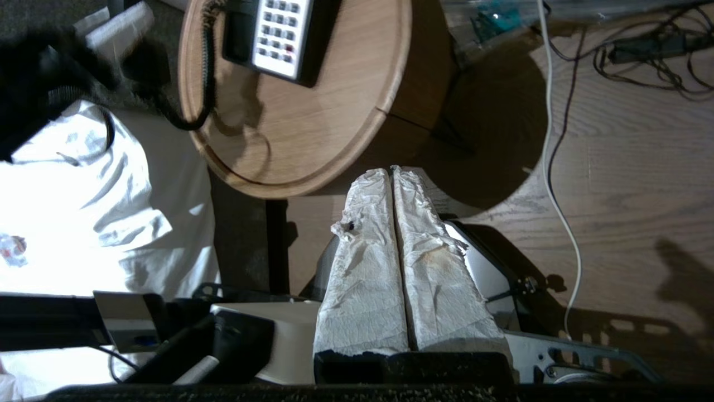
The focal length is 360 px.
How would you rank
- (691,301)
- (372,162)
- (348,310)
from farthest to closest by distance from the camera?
1. (691,301)
2. (372,162)
3. (348,310)

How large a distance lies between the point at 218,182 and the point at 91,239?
328mm

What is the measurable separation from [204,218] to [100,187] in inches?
9.73

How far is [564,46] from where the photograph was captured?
2.629 feet

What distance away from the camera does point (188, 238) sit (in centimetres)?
89.4

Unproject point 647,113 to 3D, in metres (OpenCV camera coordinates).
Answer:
(0.578, -0.175, 0.705)

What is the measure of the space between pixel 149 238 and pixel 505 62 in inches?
36.42

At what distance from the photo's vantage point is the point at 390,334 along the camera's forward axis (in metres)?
0.074

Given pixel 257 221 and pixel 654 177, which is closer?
pixel 654 177

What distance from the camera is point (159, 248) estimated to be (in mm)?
832

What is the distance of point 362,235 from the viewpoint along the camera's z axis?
0.095 m

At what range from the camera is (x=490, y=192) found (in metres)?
0.913

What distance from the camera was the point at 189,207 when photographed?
2.946 ft

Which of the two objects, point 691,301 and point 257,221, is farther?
point 257,221

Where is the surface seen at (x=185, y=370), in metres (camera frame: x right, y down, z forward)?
(-0.160, 0.157, 0.330)

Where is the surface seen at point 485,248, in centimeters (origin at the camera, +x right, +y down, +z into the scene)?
(25.4, 9.4, 71.0)

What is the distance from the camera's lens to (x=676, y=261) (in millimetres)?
724

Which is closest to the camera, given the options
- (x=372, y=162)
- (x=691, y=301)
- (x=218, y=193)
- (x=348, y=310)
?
(x=348, y=310)

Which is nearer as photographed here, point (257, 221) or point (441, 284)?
point (441, 284)

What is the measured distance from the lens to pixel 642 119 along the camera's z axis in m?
0.711

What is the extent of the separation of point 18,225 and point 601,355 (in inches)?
39.42

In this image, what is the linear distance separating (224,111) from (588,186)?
76.8 cm

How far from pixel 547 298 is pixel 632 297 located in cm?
16.8
